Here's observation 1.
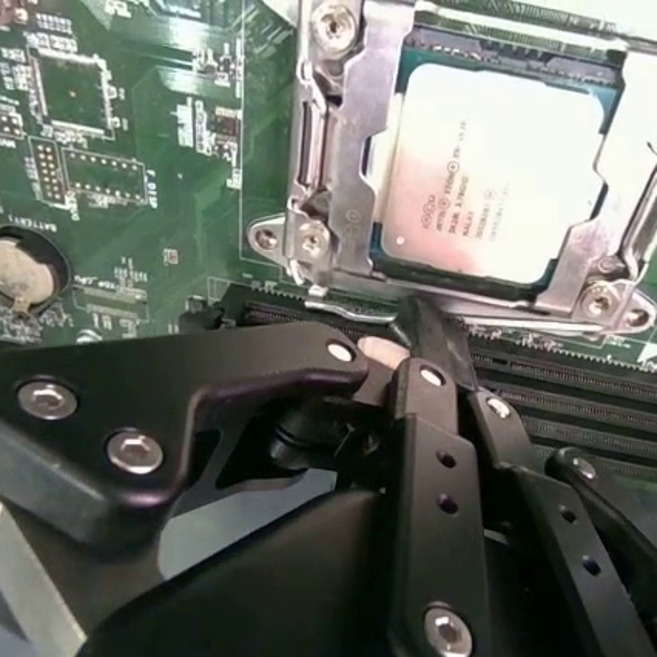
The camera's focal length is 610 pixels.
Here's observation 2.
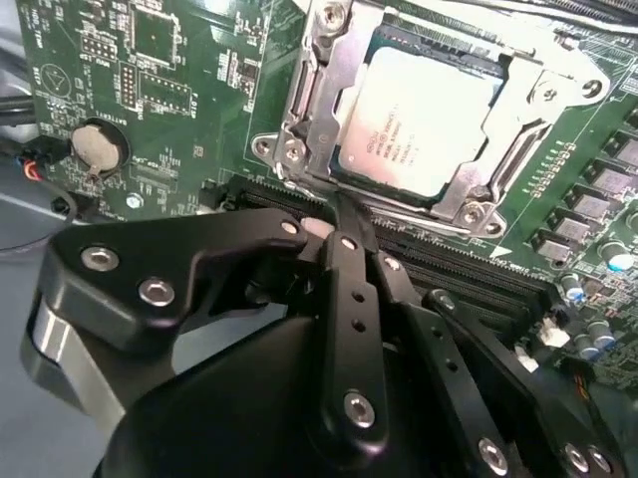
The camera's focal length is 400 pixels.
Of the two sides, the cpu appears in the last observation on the right.
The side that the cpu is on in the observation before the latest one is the right.
